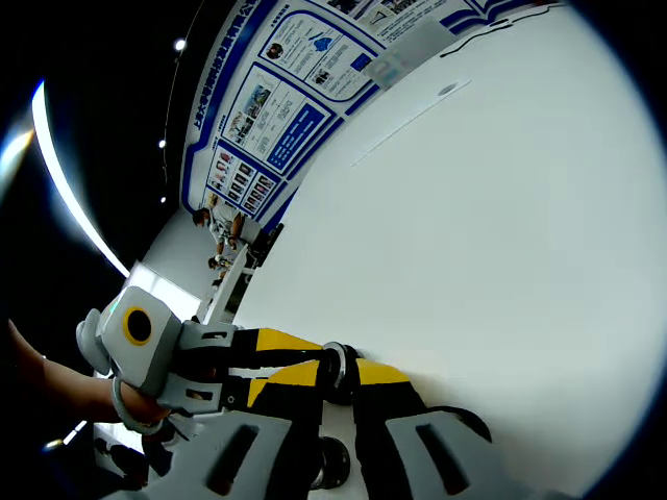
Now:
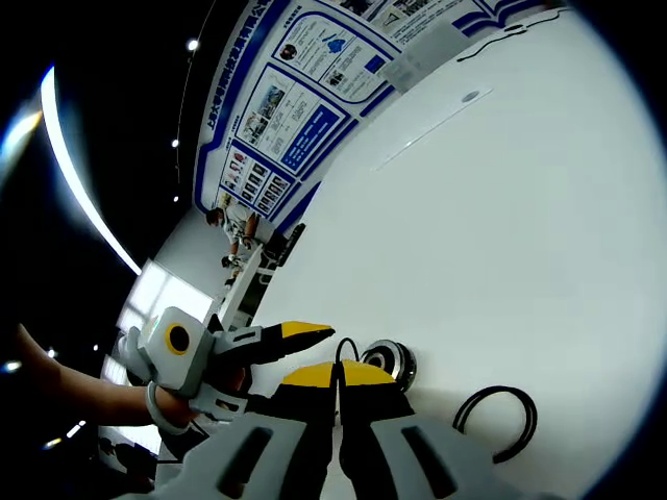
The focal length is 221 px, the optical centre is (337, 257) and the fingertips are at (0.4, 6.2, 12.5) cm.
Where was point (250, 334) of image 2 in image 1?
[222, 334]
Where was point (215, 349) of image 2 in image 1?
[181, 341]
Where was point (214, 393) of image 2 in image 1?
[182, 385]
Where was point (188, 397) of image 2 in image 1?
[152, 395]
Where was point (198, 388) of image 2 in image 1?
[163, 385]
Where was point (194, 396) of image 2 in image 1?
[159, 394]
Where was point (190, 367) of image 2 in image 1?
[152, 360]
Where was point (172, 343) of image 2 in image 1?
[130, 331]
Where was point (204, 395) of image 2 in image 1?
[171, 391]
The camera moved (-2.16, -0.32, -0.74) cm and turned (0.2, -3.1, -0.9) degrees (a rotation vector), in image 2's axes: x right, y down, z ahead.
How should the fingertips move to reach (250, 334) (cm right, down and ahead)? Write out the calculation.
Same point in image 1: (222, 334)
Lens distortion: too large to triangulate
Depth by eye ≈ 19.5 cm
Right of the camera ≈ -8.5 cm
Down from the camera ≈ 7.6 cm
From the fingertips = (right, down, depth) − fingertips = (-8.5, 7.6, 19.5) − (0.4, 6.2, 12.5) = (-8.9, 1.4, 7.0) cm
Between the fingers? no
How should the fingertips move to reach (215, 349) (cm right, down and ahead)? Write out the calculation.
Same point in image 1: (181, 341)
Lens distortion: too large to triangulate
Depth by eye ≈ 18.0 cm
Right of the camera ≈ -12.1 cm
Down from the camera ≈ 9.1 cm
From the fingertips = (right, down, depth) − fingertips = (-12.1, 9.1, 18.0) − (0.4, 6.2, 12.5) = (-12.5, 2.9, 5.5) cm
Between the fingers? no
